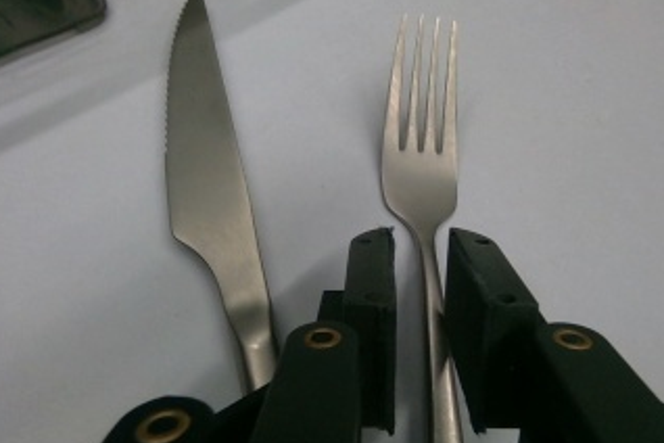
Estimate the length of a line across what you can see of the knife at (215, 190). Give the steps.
Real size ≈ 2.0 cm
Opposite edges: (170, 200), (246, 184)
Size in the image = √((246 − 170)² + (200 − 184)²) = 78 px
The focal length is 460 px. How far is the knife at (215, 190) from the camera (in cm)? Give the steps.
Depth = focal length × real size / size in the image = 460 × 2.0 / 78 = 11.8 cm
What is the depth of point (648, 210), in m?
0.150
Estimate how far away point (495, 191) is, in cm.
14.4
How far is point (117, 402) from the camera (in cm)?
10.0
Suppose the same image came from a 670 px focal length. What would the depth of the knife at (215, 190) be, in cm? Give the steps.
Depth = focal length × real size / size in the image = 670 × 2.0 / 78 = 17.2 cm
